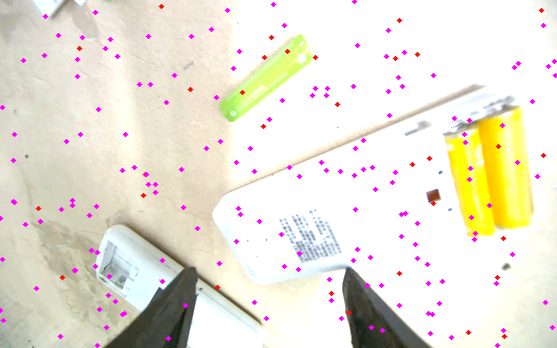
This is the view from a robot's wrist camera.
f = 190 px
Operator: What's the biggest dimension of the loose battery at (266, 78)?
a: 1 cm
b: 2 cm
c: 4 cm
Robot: c
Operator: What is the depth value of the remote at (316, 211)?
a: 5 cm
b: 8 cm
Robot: b
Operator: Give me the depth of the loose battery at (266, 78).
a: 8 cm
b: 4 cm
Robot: a
